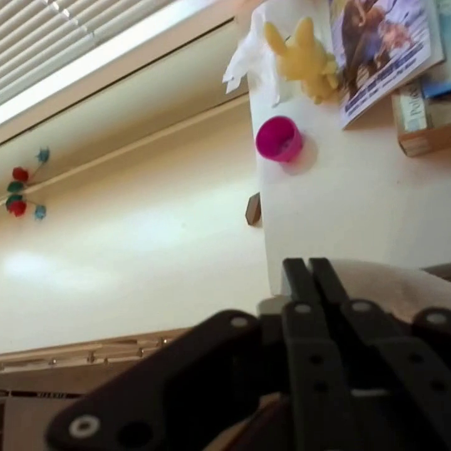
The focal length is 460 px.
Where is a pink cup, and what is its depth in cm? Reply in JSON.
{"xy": [277, 141], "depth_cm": 60.8}
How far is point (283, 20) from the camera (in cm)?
61.3
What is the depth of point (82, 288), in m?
1.092
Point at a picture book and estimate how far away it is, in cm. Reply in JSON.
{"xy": [386, 38], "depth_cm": 49.5}
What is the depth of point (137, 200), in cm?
105.7
